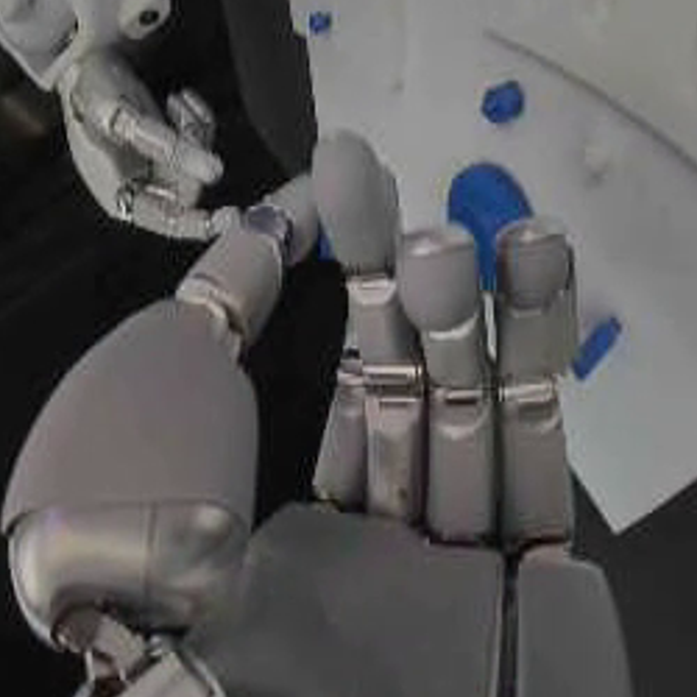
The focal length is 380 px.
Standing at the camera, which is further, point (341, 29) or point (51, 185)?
point (51, 185)

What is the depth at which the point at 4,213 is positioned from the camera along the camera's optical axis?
1.038 metres

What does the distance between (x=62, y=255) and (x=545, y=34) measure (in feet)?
4.194

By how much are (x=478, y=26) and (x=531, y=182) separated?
0.210 ft

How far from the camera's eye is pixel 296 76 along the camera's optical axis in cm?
39.4

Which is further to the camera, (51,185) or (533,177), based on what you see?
(51,185)

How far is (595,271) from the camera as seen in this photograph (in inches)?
5.95

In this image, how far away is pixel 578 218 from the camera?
0.148 m

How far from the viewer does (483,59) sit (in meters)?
0.154

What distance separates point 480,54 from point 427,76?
1.86 inches

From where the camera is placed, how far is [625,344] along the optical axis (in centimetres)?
15.0

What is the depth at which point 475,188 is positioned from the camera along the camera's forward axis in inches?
7.20

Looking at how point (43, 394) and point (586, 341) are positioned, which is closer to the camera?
point (586, 341)

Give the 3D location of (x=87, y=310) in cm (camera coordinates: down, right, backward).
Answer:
(-6.4, -67.5, -84.2)

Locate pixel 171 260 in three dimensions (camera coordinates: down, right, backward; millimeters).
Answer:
(-175, -451, -893)

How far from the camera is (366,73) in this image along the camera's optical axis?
23.2 centimetres

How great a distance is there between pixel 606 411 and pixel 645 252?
0.078 meters

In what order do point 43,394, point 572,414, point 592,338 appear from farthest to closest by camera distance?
point 43,394
point 572,414
point 592,338

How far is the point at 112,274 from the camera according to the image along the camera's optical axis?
0.892m

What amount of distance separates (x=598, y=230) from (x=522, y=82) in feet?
0.198

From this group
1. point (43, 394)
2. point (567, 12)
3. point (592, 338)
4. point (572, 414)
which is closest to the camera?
point (567, 12)

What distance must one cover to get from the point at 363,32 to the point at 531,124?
126 mm

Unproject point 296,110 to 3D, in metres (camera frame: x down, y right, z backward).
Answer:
(-0.244, -0.063, -0.444)
